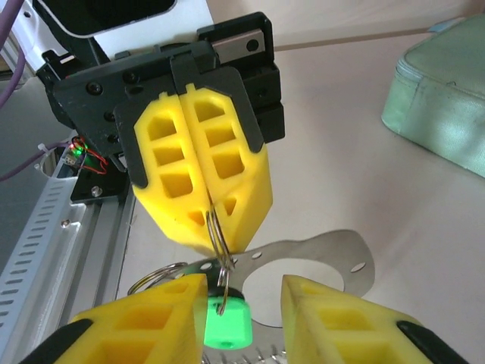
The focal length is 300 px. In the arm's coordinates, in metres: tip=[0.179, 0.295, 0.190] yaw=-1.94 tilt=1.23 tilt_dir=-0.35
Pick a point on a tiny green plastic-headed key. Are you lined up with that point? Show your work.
Tiny green plastic-headed key: pixel (229, 330)
Where the gripper would land if it went straight down: (248, 310)
Offset right in the image ≈ -0.007 m
Offset up in the image ≈ -0.004 m
Image right, in the arm's axes = (cos(yaw), sin(yaw)) = (cos(-1.94), sin(-1.94)) = (-0.361, -0.933)
Image up, in the arm's axes = (-sin(yaw), cos(yaw)) = (0.933, -0.361)
Move = offset right × image right + offset up × image up = -0.007 × (-0.361, -0.933) + (-0.004) × (0.933, -0.361) = (-0.001, 0.008) m
Goal = tip + move = (0.179, 0.295) + (-0.001, 0.008) = (0.178, 0.303) m
Distance to move = √((-0.001)² + 0.008²) = 0.008 m
Lined up (within 0.02 m)? 0.008 < 0.02, so yes
